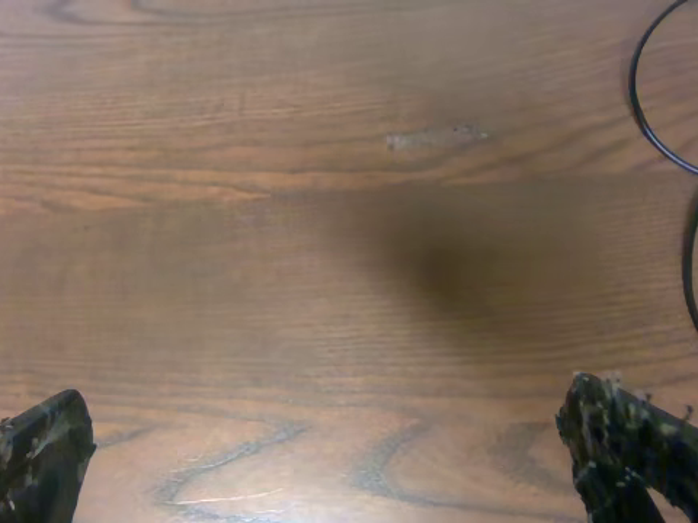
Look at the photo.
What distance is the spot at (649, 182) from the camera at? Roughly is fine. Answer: approximately 38 cm
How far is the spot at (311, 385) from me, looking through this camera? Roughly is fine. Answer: approximately 33 cm
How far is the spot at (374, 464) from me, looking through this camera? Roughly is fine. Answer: approximately 32 cm
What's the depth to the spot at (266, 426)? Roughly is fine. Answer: approximately 33 cm
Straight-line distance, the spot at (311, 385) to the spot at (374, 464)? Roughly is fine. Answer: approximately 7 cm
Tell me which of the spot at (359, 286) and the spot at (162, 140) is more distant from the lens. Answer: the spot at (162, 140)
